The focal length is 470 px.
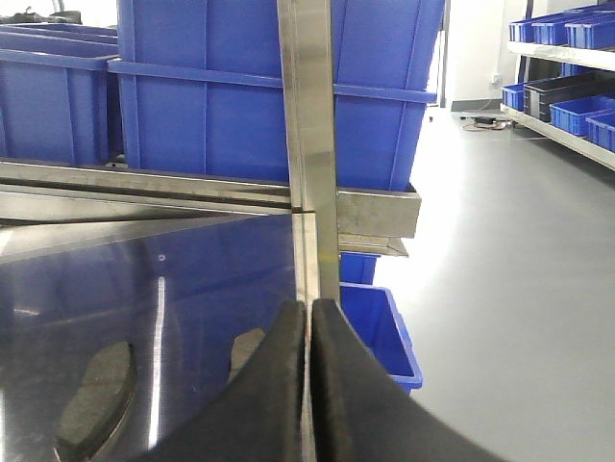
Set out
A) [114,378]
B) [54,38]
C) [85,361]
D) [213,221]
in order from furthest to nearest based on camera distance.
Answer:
1. [54,38]
2. [213,221]
3. [85,361]
4. [114,378]

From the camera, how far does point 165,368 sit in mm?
375

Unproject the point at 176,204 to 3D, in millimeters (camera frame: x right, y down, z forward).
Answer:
(-195, -17, 697)

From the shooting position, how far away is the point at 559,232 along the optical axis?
254.7cm

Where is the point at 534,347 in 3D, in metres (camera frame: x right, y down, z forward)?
(0.804, 0.472, 1.728)

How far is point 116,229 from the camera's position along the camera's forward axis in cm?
64.1

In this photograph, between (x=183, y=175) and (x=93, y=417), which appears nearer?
(x=93, y=417)

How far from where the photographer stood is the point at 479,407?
4.867 feet

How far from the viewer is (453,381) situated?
1.585 meters

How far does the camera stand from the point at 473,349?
1728 millimetres

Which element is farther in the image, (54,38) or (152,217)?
(54,38)

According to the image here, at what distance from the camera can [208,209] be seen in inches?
27.36

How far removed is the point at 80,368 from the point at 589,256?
96.82 inches

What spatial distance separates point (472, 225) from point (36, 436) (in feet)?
8.510

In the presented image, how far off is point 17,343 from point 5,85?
0.455m

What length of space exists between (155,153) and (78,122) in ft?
0.388

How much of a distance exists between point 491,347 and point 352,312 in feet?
2.282

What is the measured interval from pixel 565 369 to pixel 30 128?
1.695 m

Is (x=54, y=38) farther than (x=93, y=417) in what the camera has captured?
Yes

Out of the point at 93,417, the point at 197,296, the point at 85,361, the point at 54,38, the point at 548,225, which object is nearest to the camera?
the point at 93,417

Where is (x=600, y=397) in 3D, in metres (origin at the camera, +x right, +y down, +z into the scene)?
(0.901, 0.566, 1.499)

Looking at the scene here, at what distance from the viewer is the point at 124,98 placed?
69.6 centimetres

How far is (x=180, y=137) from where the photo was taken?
2.368ft
